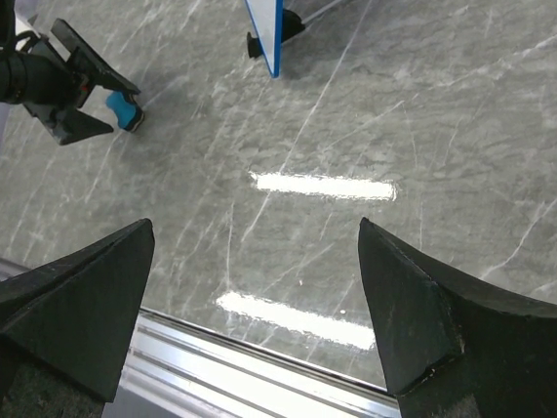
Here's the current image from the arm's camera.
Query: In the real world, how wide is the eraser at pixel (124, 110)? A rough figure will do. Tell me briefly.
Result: Something like 4cm.
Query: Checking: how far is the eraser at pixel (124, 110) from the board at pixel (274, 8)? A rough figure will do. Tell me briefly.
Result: Around 31cm, point to point.
